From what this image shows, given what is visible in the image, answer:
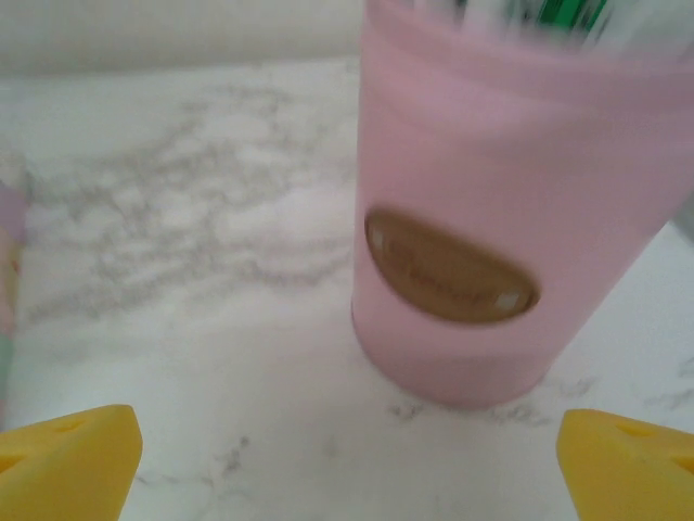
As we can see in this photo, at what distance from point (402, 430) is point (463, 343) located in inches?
2.40

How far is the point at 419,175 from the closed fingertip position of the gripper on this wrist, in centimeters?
6.4

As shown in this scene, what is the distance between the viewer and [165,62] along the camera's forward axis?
407mm

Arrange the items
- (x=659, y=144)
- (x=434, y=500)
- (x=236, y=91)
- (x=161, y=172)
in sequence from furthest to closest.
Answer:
(x=236, y=91), (x=161, y=172), (x=434, y=500), (x=659, y=144)

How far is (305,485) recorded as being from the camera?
0.556 feet

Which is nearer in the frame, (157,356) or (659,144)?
(659,144)

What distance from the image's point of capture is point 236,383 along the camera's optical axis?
197 mm

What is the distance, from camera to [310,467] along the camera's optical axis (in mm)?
174

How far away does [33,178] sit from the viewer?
29.1 cm

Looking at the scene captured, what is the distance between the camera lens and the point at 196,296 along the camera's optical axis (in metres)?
0.228

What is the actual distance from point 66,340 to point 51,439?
0.534 feet

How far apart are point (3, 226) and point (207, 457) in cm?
18.0

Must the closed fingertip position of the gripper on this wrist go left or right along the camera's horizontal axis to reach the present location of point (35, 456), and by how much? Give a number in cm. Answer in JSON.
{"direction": "left", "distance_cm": 5.1}

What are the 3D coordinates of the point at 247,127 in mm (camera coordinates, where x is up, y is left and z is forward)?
(106, 77, 331)

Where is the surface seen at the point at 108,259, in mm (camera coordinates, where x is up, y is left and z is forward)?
(2, 137, 244)

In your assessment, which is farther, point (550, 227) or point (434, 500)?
point (434, 500)

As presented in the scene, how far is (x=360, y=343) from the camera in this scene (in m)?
0.209

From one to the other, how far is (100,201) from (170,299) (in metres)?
0.102

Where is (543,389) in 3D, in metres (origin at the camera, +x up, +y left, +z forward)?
(-0.058, -0.091, 0.196)

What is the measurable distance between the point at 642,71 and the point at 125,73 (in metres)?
0.429

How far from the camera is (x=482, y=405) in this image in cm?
18.7

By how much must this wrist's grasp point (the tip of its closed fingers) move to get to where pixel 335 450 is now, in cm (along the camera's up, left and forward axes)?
(-4.2, 0.5, 8.5)

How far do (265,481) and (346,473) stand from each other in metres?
0.033

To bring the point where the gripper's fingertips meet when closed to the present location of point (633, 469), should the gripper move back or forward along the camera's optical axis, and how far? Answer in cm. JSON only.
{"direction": "back", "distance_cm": 2.2}

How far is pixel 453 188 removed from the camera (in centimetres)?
10.5

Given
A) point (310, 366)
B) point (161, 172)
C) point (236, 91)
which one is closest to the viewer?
point (310, 366)

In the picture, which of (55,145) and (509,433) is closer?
(509,433)
